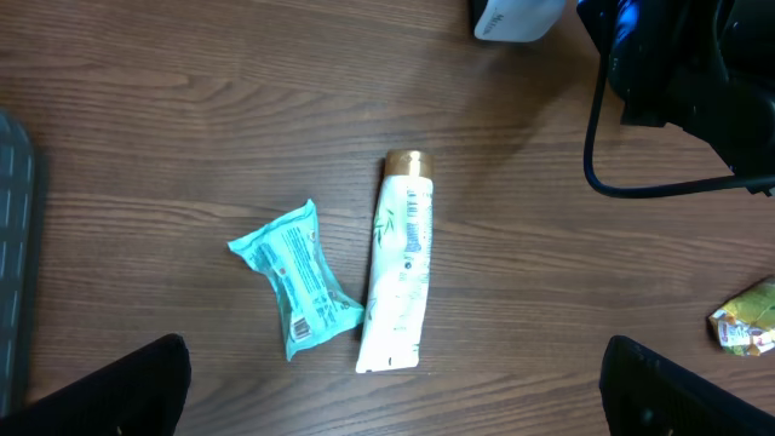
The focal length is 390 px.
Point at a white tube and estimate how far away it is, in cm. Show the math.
Location: (402, 241)
Opposite edges: (387, 368), (414, 152)
Span in pixels = sqrt((414 - 387)**2 + (368 - 152)**2) = 218 px
True span ~ 20.7 cm
Depth = focal length * true span / span in pixels = 390 * 20.7 / 218 = 37.0 cm
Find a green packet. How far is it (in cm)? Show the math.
Location: (281, 250)
Opposite edges: (270, 222), (330, 337)
Span in pixels = sqrt((330 - 270)**2 + (337 - 222)**2) = 130 px
True span ~ 11.9 cm
Depth = focal length * true span / span in pixels = 390 * 11.9 / 130 = 35.7 cm
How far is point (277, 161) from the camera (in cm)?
39.0
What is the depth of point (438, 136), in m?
0.43
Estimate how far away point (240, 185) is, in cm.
38.0
